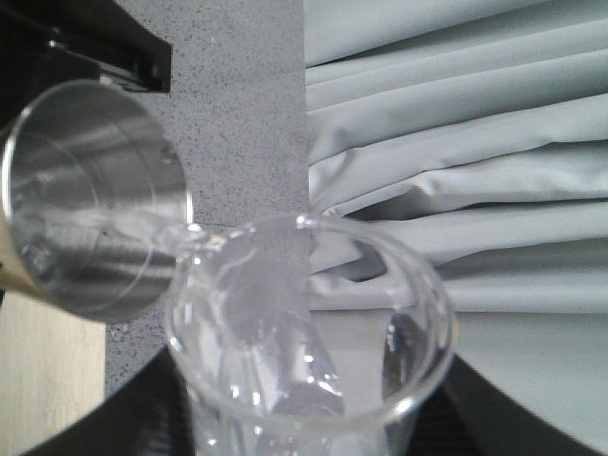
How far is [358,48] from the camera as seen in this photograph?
0.568m

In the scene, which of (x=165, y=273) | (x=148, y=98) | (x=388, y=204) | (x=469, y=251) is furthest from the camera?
(x=388, y=204)

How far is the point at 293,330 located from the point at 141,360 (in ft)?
0.693

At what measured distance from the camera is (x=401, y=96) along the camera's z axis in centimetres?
52.0

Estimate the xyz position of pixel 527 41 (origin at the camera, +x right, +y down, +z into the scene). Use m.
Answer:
(0.216, -0.180, 0.474)

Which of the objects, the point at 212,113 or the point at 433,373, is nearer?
the point at 433,373

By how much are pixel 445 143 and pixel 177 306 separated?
0.445 meters

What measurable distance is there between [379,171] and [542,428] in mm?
466

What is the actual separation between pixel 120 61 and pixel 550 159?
0.414 metres

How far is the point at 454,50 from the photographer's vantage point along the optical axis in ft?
1.692

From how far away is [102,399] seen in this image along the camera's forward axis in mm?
254

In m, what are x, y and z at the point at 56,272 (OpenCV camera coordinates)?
(-0.053, 0.009, 0.105)

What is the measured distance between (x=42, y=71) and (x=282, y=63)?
435 mm

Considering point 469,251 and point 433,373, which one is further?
point 469,251

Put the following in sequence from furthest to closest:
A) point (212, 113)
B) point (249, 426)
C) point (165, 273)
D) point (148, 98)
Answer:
1. point (212, 113)
2. point (148, 98)
3. point (165, 273)
4. point (249, 426)

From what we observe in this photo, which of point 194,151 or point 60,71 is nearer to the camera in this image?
point 60,71

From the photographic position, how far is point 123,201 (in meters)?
0.111

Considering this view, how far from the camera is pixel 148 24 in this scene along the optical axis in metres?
0.330

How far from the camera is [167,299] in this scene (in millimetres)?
97

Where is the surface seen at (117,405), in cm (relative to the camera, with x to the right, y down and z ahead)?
(-3.0, 2.8, 7.9)

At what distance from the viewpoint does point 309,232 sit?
0.104 m

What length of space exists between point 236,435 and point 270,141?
426 mm

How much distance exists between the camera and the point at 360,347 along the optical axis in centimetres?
12.7
